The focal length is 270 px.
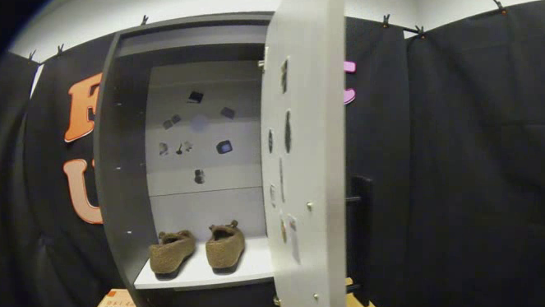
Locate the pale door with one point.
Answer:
(307, 143)

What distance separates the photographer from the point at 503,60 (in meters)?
0.640

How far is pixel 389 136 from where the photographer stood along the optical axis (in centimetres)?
103.9

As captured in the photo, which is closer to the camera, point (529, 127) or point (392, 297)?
point (529, 127)

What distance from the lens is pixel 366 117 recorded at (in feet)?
3.402

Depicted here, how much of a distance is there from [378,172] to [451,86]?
20.26 inches

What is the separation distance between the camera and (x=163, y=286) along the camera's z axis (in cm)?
49.7

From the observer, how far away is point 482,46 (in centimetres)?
72.7

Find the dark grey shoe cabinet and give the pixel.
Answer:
[117,168]

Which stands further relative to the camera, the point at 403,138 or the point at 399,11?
the point at 399,11

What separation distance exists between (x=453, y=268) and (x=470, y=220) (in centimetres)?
24.6

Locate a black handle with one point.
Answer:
(360, 225)

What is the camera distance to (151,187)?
2.497 feet

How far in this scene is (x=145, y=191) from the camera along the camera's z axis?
28.76 inches

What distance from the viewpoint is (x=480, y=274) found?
64.7 centimetres

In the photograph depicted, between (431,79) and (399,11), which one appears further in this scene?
(399,11)

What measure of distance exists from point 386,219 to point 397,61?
817 millimetres

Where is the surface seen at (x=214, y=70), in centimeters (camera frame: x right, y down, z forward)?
(-19.8, -30.3, 81.4)

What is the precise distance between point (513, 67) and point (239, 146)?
0.957m

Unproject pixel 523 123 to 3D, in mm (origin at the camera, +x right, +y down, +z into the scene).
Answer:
(756, -164, 575)
